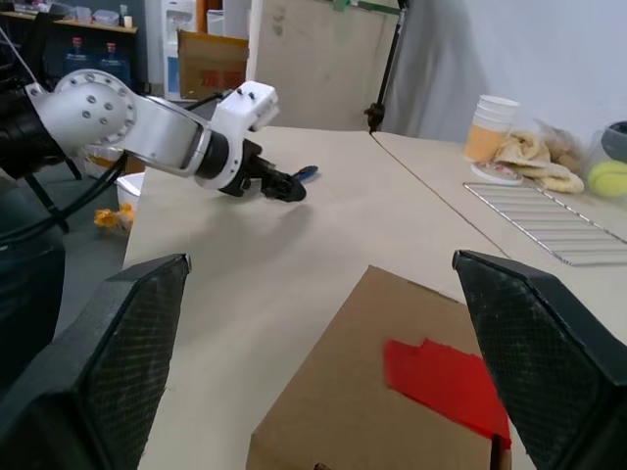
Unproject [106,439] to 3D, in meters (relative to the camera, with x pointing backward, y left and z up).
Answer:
(-0.060, 0.031, -0.032)

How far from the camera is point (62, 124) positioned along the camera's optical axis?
288mm

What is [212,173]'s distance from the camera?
1.245ft

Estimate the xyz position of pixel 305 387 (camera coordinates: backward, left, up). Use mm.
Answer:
(-169, 1, -67)

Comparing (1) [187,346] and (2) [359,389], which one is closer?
(2) [359,389]

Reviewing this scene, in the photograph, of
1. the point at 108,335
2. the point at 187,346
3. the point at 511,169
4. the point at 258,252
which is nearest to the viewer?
the point at 108,335

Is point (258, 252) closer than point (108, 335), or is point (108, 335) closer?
point (108, 335)

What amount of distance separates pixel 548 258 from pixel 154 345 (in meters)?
0.471

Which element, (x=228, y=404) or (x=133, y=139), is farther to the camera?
(x=133, y=139)

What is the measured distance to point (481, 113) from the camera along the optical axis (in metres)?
0.704

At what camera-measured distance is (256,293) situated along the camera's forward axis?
313 millimetres

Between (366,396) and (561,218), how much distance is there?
51.6cm

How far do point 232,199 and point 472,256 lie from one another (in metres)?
0.381

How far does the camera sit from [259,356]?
257mm

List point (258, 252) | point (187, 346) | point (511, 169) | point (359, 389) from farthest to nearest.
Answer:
point (511, 169) > point (258, 252) > point (187, 346) > point (359, 389)

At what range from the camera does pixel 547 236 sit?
0.486 m

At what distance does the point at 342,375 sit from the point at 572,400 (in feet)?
0.411

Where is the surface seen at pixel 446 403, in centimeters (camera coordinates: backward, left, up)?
(-16.8, -6.1, -7.5)

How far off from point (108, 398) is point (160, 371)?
19 mm

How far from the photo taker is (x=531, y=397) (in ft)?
0.232

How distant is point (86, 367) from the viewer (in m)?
0.056

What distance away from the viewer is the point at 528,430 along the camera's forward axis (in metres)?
0.072

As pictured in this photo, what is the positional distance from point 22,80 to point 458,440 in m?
0.358
